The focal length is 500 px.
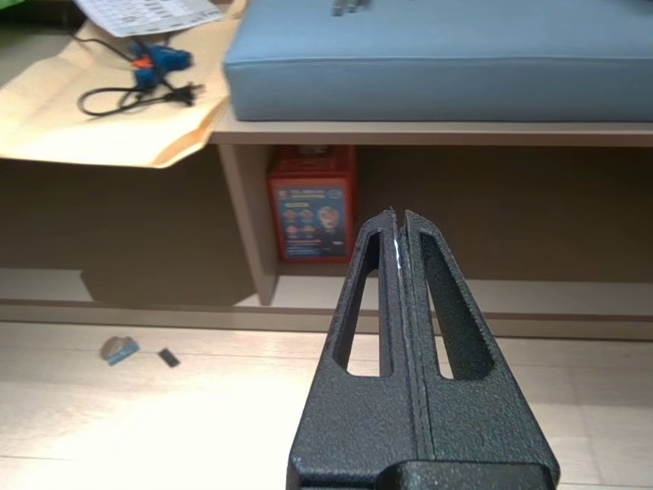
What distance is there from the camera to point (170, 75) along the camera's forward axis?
72.6 cm

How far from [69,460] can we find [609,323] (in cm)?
90.0

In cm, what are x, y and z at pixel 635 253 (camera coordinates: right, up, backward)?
(57.5, -1.4, -88.6)

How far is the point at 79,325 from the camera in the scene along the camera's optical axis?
0.96 metres

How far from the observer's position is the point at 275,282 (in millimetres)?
900

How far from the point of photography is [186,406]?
830 millimetres

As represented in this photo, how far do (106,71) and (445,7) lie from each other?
0.49 metres

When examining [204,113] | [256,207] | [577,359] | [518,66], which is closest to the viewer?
[518,66]

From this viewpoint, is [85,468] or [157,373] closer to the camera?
[85,468]

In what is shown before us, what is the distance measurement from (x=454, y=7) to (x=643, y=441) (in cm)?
69.1

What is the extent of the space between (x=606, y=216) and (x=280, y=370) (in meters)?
0.70

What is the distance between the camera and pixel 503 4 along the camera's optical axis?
61.7cm

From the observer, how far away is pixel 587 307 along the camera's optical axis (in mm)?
817

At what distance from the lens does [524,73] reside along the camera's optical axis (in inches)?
22.07

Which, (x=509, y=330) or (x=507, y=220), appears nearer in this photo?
(x=509, y=330)

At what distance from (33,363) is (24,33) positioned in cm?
57.2

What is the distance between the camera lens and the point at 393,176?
108.0 centimetres

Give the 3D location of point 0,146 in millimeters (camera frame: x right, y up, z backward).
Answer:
(-388, 118, -615)

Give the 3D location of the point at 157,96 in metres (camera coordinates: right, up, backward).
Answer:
(-0.227, 0.201, -0.687)

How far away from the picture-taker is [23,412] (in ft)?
2.77

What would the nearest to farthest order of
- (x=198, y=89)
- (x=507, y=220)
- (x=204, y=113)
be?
(x=204, y=113)
(x=198, y=89)
(x=507, y=220)

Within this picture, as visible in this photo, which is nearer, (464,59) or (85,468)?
(464,59)

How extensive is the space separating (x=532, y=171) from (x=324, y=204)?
512mm
